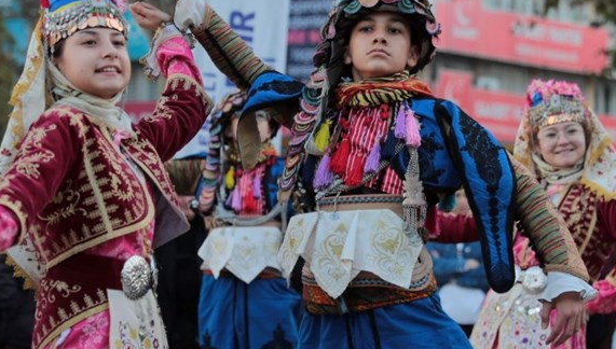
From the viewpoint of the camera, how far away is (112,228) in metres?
4.97

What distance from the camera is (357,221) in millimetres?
5125

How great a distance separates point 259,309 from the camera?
797 centimetres

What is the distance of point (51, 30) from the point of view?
5.17m

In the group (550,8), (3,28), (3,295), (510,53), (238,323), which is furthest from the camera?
(510,53)

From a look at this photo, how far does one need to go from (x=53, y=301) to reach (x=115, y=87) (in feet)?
2.18

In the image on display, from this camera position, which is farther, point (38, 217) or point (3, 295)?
point (3, 295)

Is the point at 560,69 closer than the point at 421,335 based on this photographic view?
No

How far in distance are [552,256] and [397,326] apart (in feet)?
1.66

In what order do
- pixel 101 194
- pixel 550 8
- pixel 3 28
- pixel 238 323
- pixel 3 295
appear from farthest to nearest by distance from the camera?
1. pixel 3 28
2. pixel 550 8
3. pixel 3 295
4. pixel 238 323
5. pixel 101 194

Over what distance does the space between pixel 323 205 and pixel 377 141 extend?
0.27 meters

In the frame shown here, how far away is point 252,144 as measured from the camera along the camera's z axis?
5.59 meters

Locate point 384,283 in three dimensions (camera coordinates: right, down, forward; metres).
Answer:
(0.23, 0.33, 5.06)

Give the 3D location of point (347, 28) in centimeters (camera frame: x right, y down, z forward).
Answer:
(13, -46, 534)

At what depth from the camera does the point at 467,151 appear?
513 cm

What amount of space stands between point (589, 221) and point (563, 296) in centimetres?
248

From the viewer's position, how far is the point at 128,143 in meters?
5.19

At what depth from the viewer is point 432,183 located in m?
5.17

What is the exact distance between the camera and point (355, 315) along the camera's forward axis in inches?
201

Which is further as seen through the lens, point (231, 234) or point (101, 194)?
point (231, 234)

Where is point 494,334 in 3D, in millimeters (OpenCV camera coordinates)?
(829, 711, 7516)

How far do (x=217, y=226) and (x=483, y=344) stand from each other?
1446 mm

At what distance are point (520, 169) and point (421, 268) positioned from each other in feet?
1.42
